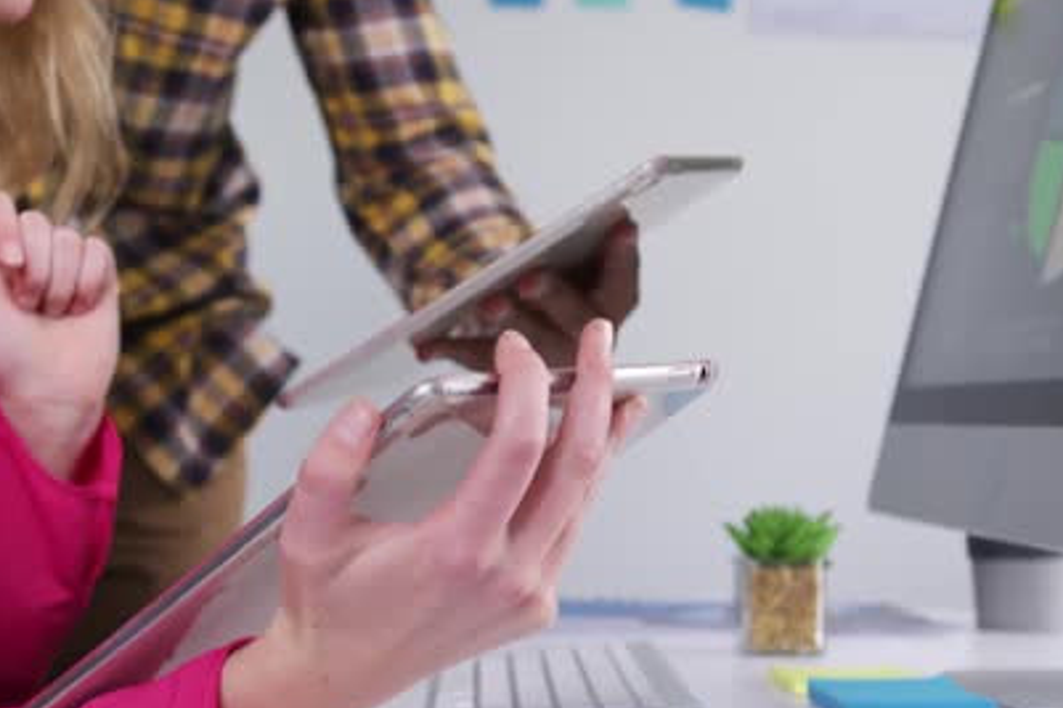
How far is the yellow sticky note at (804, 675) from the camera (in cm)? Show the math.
Edge pixels: (767, 675), (917, 678)
Real span ≈ 7.9 cm
Span in the image = √((917 - 767)² + (678 - 675)²) = 150 px
Focal length ≈ 1570 px
Depth = focal length × real span / span in the image = 1570 × 7.9 / 150 = 82.7 cm
